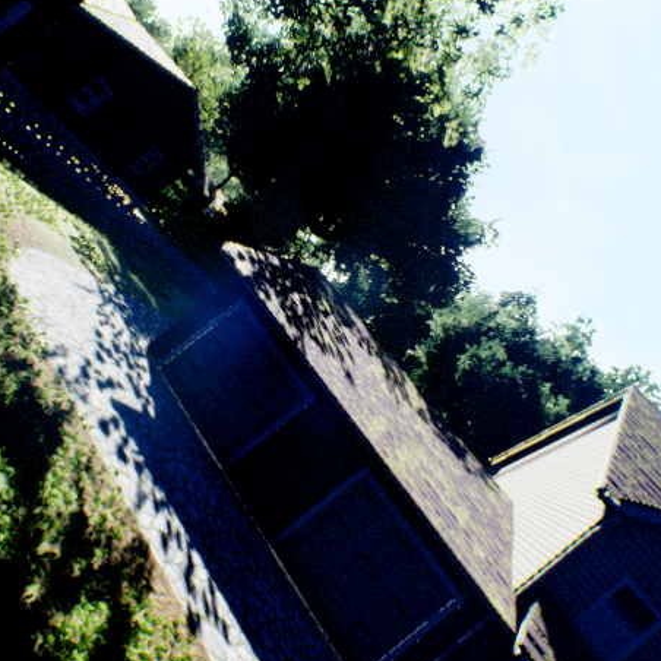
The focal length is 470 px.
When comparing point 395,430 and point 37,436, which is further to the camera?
point 395,430

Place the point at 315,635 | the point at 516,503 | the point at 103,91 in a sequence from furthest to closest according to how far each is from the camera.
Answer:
the point at 103,91
the point at 516,503
the point at 315,635

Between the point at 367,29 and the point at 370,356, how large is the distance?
93.4 feet

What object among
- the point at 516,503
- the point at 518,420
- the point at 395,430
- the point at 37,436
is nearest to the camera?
the point at 37,436

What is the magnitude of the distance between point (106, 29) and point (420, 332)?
2235 inches

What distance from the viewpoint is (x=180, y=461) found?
10172 millimetres

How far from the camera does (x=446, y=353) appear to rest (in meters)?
50.6

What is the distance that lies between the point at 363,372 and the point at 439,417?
439 centimetres

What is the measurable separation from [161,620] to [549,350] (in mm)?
51738

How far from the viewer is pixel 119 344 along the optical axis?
11.4m

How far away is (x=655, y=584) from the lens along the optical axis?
10843 millimetres

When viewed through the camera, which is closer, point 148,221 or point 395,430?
point 395,430

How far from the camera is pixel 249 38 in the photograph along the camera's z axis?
113 feet

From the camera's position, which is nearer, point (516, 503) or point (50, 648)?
point (50, 648)

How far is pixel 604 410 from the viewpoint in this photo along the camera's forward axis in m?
17.3

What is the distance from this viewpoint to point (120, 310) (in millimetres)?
13134

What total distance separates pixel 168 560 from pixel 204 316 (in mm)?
6981

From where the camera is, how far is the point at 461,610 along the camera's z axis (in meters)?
11.1

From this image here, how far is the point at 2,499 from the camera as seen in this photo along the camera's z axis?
517cm

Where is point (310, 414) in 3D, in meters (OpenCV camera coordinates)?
(-0.53, 2.12, 12.23)

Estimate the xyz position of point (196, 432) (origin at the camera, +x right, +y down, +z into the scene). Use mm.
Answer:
(-3512, 2619, 12254)

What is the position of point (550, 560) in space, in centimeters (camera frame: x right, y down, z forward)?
(481, 502, 1110)

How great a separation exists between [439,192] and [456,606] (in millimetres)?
34220
